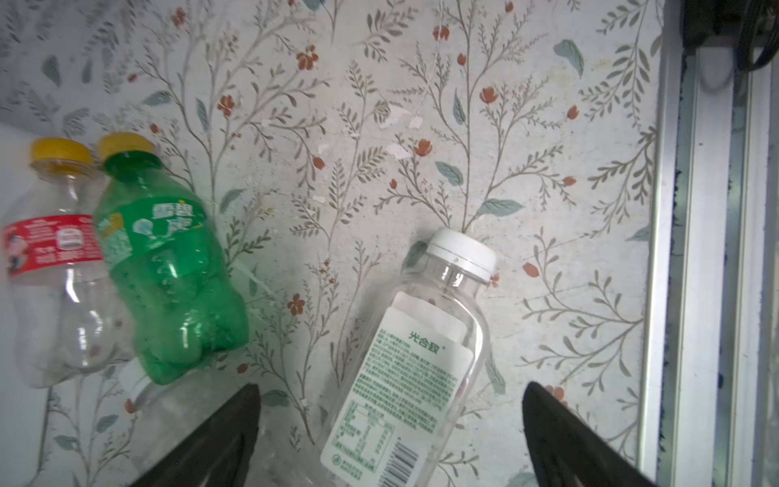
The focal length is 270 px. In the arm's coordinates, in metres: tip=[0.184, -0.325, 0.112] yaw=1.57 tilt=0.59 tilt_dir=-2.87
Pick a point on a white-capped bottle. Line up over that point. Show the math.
White-capped bottle: at (409, 379)
Going straight down, the gripper lands at: (406, 352)
Gap right in the image ≈ 0.002 m
Gap up in the image ≈ -0.014 m
Image right, in the arm's axes = (cos(yaw), sin(yaw)) = (cos(1.57), sin(1.57)) = (0.001, 1.000)
Image up, in the arm's axes = (-sin(yaw), cos(yaw)) = (-1.000, 0.001)
Move = gap right × image right + gap up × image up = 0.002 × (0.001, 1.000) + (-0.014) × (-1.000, 0.001) = (0.014, 0.002) m
Goal = tip + move = (0.184, -0.325) + (0.014, 0.002) = (0.198, -0.323) m
Length of the move = √(0.014² + 0.002²) = 0.014 m
Lined up to begin with (within 0.02 m)? 0.014 < 0.02, so yes
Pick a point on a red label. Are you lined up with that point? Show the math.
Red label: at (74, 247)
Going straight down, the gripper lands at: (406, 352)
Gap right in the image ≈ -0.211 m
Gap up in the image ≈ 0.058 m
Image right, in the arm's axes = (cos(yaw), sin(yaw)) = (cos(1.57), sin(1.57)) = (0.001, 1.000)
Image up, in the arm's axes = (-sin(yaw), cos(yaw)) = (-1.000, 0.001)
Move = gap right × image right + gap up × image up = -0.211 × (0.001, 1.000) + 0.058 × (-1.000, 0.001) = (-0.058, -0.211) m
Goal = tip + move = (0.184, -0.325) + (-0.058, -0.211) = (0.126, -0.536) m
Length of the move = √((-0.058)² + (-0.211)²) = 0.219 m
Lined up (within 0.02 m)? 0.219 ≥ 0.02, so no
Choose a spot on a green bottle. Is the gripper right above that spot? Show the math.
Green bottle: at (163, 257)
Going straight down, the gripper lands at: (406, 352)
Gap right in the image ≈ -0.141 m
Gap up in the image ≈ 0.050 m
Image right, in the arm's axes = (cos(yaw), sin(yaw)) = (cos(1.57), sin(1.57)) = (0.001, 1.000)
Image up, in the arm's axes = (-sin(yaw), cos(yaw)) = (-1.000, 0.001)
Move = gap right × image right + gap up × image up = -0.141 × (0.001, 1.000) + 0.050 × (-1.000, 0.001) = (-0.050, -0.141) m
Goal = tip + move = (0.184, -0.325) + (-0.050, -0.141) = (0.134, -0.466) m
Length of the move = √((-0.050)² + (-0.141)²) = 0.150 m
Lined up (within 0.02 m)? 0.150 ≥ 0.02, so no
